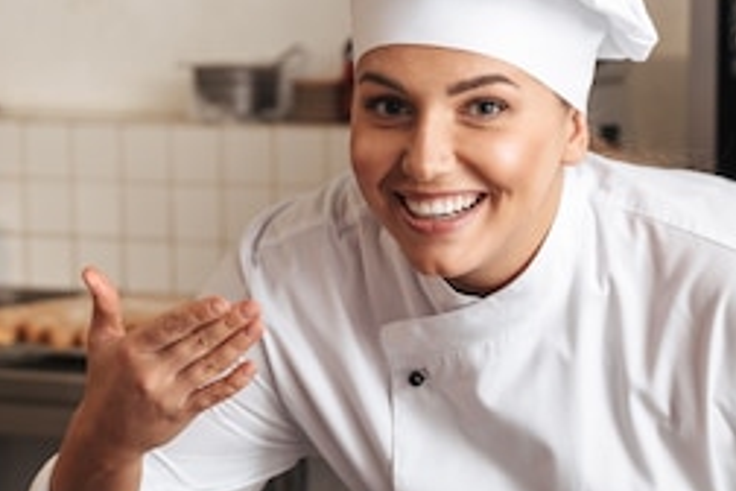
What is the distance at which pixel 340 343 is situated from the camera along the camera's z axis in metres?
2.42

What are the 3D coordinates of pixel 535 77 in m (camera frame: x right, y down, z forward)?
(0.15, -0.14, 2.18)

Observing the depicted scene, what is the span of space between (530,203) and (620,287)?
0.17 metres

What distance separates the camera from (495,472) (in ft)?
7.76

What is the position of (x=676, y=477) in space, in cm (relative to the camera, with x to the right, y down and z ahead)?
(28, 21, 230)

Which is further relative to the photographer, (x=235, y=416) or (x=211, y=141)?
(x=211, y=141)

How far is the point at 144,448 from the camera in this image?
6.96ft

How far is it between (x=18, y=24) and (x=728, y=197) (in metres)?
2.67

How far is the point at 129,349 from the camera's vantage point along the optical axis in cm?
204

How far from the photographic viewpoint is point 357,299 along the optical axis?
243 centimetres

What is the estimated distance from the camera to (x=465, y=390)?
2344 mm

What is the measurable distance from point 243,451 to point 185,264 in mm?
2060

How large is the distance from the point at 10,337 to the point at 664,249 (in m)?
2.05

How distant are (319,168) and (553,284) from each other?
207 cm

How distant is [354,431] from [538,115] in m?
0.42

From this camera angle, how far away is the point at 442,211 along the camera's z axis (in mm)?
2134

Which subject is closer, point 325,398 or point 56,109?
point 325,398

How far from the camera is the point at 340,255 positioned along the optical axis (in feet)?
7.99

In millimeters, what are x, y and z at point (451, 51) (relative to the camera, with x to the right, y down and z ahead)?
(71, -164, 2140)

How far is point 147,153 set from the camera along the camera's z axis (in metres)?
4.54

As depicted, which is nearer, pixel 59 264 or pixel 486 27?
pixel 486 27
